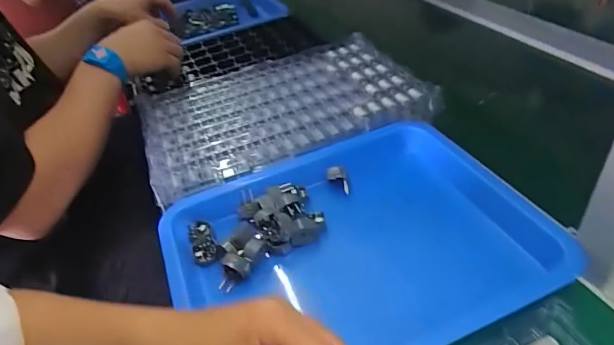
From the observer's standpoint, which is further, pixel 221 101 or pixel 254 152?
pixel 221 101

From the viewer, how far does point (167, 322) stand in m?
0.280

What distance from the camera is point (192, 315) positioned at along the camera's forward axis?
0.278 meters

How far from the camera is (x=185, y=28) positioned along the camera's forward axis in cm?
94.5

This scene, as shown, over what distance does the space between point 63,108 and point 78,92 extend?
35 millimetres

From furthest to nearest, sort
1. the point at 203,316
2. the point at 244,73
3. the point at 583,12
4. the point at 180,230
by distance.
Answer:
1. the point at 583,12
2. the point at 244,73
3. the point at 180,230
4. the point at 203,316

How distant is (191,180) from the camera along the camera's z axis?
506mm

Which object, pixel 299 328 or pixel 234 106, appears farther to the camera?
pixel 234 106

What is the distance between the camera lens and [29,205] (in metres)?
0.645

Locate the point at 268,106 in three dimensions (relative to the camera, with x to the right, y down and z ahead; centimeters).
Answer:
(-5.4, -9.2, 60.8)

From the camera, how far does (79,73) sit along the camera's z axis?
1.971 ft

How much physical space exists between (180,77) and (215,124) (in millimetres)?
205

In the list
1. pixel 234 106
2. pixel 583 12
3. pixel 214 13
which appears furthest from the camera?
pixel 583 12

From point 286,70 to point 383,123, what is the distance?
21.3 centimetres

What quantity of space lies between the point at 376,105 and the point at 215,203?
0.766ft

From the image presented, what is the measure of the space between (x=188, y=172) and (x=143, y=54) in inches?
10.62

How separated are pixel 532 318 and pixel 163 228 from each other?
0.352 m

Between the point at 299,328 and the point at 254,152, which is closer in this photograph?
the point at 299,328

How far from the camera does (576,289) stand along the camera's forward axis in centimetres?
34.6

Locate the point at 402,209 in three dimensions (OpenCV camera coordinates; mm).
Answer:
(114, 44, 522)

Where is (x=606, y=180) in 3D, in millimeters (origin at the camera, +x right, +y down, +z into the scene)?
(224, 6, 326)

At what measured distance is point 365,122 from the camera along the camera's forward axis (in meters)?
0.540

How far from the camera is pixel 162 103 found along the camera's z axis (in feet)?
2.113
